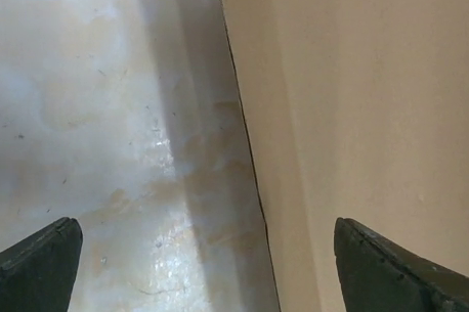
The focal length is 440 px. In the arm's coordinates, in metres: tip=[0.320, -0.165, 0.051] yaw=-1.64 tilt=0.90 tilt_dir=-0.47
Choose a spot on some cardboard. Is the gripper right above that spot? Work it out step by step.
Cardboard: at (432, 40)
Spot straight below the gripper: (163, 213)
Error right in the image ~ 0.160 m
Error up in the image ~ 0.088 m
Image right, in the arm's axes = (cos(yaw), sin(yaw)) = (cos(-1.64), sin(-1.64)) = (-0.069, -0.998)
Image up, in the arm's axes = (-sin(yaw), cos(yaw)) = (0.998, -0.069)
Move = error right * image right + error up * image up = 0.160 * (-0.069, -0.998) + 0.088 * (0.998, -0.069) = (0.077, -0.166) m
New position = tip + move = (0.320, -0.165) + (0.077, -0.166) = (0.397, -0.331) m
Distance to move = sqrt(0.077**2 + (-0.166)**2) = 0.183 m
Lined up (within 0.02 m)? 0.183 >= 0.02, so no
